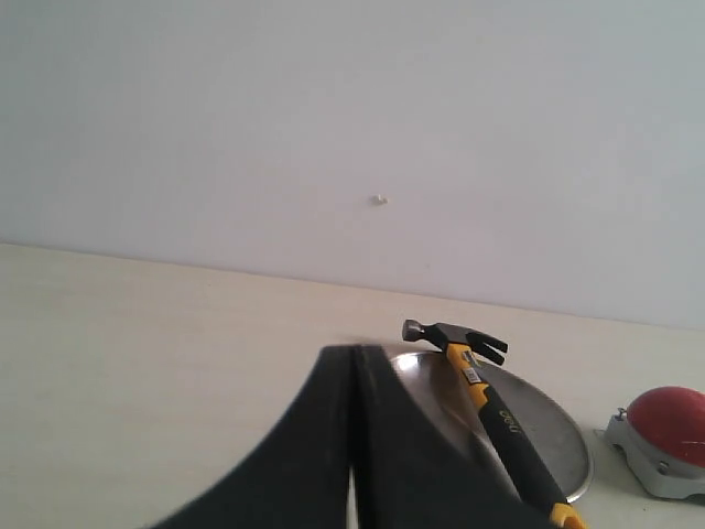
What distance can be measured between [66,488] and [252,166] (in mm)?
400

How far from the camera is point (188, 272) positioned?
673mm

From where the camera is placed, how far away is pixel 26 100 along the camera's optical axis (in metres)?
0.60

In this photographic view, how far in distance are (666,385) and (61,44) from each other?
2.532 ft

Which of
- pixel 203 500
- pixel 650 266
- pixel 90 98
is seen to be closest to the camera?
pixel 203 500

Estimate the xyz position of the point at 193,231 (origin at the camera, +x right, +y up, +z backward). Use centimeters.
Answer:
(-19.6, 1.0, -67.9)

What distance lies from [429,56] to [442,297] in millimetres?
321

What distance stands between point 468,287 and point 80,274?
49.1 centimetres

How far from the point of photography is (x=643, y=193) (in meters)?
0.73

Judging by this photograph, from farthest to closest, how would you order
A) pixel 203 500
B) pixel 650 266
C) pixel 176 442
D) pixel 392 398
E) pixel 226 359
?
pixel 650 266 → pixel 226 359 → pixel 176 442 → pixel 392 398 → pixel 203 500

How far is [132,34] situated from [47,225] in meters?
0.25

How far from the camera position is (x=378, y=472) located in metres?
0.07

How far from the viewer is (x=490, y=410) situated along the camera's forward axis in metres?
0.45

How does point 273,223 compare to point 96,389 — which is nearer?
point 96,389

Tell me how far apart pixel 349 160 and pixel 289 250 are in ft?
0.47

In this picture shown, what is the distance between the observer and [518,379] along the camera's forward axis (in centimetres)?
54.4

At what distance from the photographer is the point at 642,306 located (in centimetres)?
80.4

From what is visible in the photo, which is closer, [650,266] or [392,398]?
[392,398]

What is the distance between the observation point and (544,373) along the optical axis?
1.984 ft

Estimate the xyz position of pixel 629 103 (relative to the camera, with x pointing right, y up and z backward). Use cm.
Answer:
(34.7, 17.0, -68.1)

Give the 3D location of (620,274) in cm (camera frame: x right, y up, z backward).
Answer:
(38.5, -5.0, -78.0)

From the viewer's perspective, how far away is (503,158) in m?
0.69

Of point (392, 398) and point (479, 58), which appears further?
point (479, 58)
